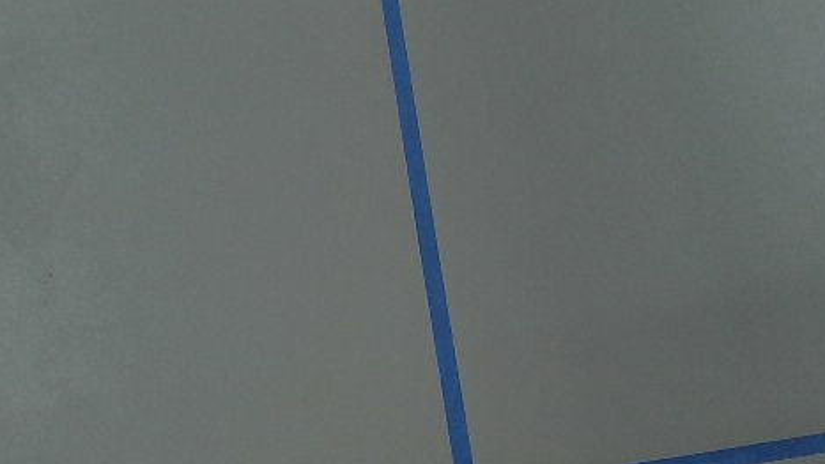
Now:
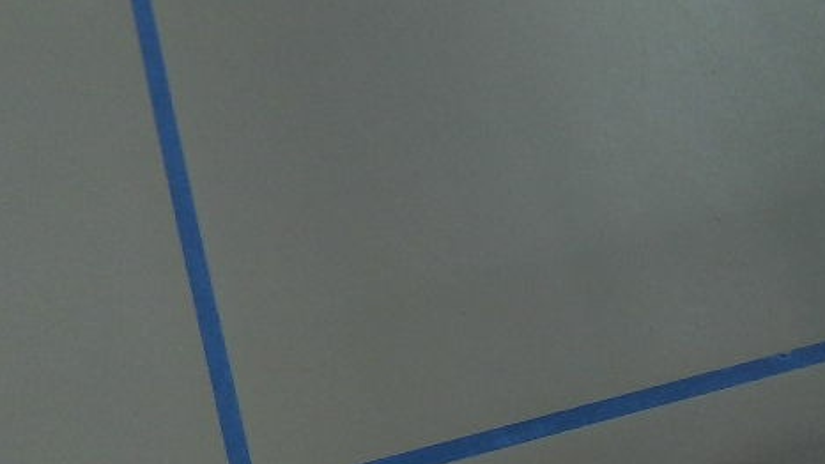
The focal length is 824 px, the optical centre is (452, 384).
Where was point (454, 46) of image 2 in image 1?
[682, 91]
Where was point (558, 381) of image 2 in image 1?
[763, 414]
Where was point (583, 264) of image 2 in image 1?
[795, 304]
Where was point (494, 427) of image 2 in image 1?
[699, 452]
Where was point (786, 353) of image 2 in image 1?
out of view
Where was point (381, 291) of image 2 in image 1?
[600, 316]
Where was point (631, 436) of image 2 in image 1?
out of view
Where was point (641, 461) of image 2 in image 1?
out of view
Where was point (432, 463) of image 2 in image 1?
out of view
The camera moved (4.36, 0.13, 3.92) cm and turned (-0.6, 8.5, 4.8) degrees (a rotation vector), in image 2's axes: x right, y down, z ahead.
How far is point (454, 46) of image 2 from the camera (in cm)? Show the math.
Match in image 1: (682, 91)
Lens distortion: small
Without the rotation = (682, 91) rotated by (0.6, -8.5, -4.8) degrees = (531, 77)
Shift in x = 531 - 454 = 77 px
Pixels from centre = 531 - 452 = 79 px
Depth = (focal length * move right - pixels from centre * move ahead) / shift = (824 * 4.36 - 79 * 3.92) / 77 = (3592.64 - 309.68) / 77 = 3282.96 / 77 = 42.6 cm
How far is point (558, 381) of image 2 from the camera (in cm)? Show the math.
Match in image 1: (763, 414)
Lens distortion: small
Without the rotation = (763, 414) rotated by (0.6, -8.5, -4.8) degrees = (631, 384)
Shift in x = 631 - 558 = 73 px
Pixels from centre = 631 - 452 = 179 px
Depth = (focal length * move right - pixels from centre * move ahead) / shift = (824 * 4.36 - 179 * 3.92) / 73 = (3592.64 - 701.68) / 73 = 2890.96 / 73 = 39.6 cm
